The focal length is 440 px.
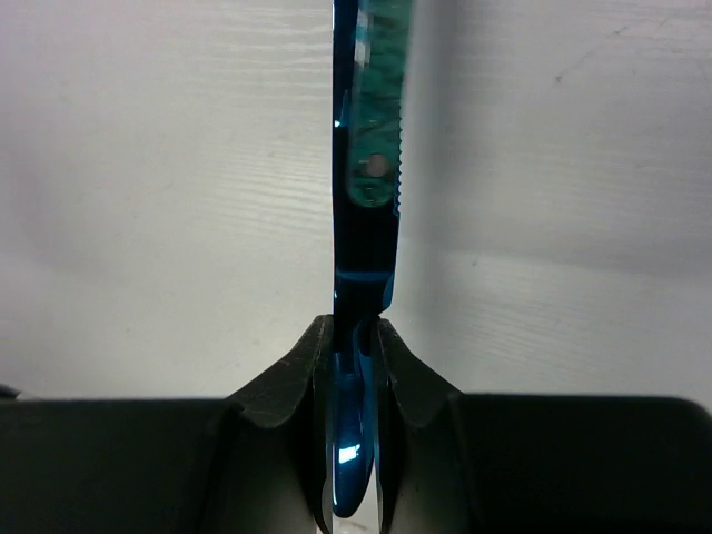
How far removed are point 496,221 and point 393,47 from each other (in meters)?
0.075

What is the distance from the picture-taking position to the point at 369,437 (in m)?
0.158

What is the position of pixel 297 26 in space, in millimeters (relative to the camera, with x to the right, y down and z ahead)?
(-18, -80, 146)

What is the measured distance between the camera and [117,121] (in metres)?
0.193

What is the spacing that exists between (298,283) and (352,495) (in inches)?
3.61

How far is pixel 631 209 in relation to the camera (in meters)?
0.139

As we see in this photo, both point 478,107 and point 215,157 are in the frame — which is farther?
point 215,157

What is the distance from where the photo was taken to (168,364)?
0.905ft

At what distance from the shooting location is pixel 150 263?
0.765 ft

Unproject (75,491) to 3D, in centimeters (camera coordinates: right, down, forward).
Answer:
(-1.9, 1.6, 3.0)

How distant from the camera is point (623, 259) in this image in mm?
148

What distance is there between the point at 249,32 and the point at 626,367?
0.614 feet

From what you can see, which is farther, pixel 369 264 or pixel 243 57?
pixel 243 57

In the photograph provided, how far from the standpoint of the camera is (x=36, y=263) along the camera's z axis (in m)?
0.271

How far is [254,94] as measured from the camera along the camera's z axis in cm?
16.4

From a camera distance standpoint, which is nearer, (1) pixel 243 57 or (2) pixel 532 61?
(2) pixel 532 61

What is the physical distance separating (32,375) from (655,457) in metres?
0.437

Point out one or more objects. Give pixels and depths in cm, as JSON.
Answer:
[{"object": "knife", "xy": [367, 167], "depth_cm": 12.1}]
